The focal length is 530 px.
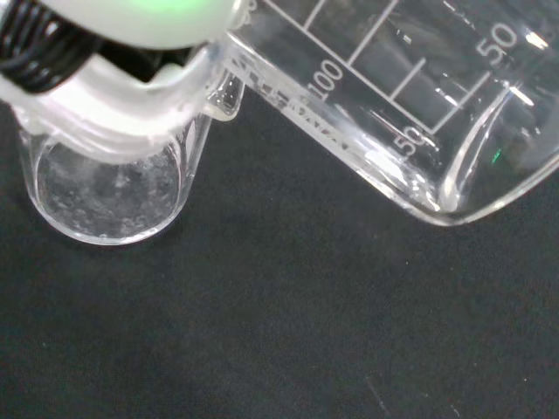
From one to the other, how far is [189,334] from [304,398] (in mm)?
51

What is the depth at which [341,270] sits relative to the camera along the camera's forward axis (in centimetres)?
24.1

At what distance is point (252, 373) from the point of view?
207mm

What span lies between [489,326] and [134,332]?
0.527 ft

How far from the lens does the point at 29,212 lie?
0.209 metres

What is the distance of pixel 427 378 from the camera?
229mm

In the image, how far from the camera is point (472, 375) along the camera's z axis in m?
0.237

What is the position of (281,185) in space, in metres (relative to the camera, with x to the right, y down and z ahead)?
(0.000, -0.012, 0.253)

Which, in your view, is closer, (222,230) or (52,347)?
(52,347)

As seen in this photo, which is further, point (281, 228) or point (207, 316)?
point (281, 228)

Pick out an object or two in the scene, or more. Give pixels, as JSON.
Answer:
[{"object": "table beaker", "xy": [109, 197]}, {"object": "handheld beaker", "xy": [393, 96]}]

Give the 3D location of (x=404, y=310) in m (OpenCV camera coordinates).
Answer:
(0.055, 0.045, 0.241)

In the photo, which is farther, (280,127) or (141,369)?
(280,127)

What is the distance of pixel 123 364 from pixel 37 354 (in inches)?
1.14

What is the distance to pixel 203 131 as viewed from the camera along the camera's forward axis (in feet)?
0.636

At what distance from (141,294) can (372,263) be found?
10.5 centimetres

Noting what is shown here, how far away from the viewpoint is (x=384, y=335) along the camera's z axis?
0.232 meters

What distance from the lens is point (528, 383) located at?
0.800ft
